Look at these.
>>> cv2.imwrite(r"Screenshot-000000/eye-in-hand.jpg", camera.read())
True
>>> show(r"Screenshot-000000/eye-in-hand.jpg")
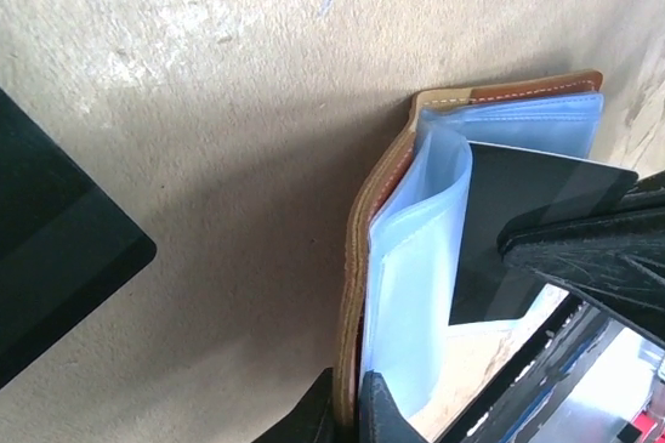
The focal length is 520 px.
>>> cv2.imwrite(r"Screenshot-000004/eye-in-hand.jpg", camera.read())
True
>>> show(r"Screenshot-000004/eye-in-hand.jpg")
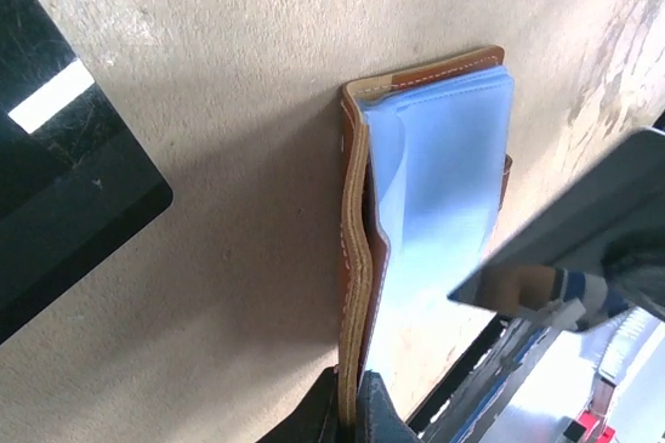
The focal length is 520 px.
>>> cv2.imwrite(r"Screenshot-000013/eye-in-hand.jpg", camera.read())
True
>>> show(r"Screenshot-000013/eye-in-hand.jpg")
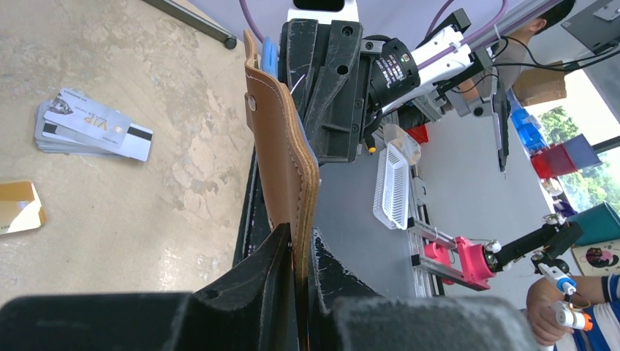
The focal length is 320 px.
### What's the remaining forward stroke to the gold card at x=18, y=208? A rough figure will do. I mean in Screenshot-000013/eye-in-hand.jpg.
12 centimeters

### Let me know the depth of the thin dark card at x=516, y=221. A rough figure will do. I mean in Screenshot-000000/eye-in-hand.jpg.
17 centimeters

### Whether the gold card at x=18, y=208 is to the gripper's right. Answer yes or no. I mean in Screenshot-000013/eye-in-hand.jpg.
no

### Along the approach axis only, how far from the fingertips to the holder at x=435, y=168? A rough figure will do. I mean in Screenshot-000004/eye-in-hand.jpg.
6 centimeters

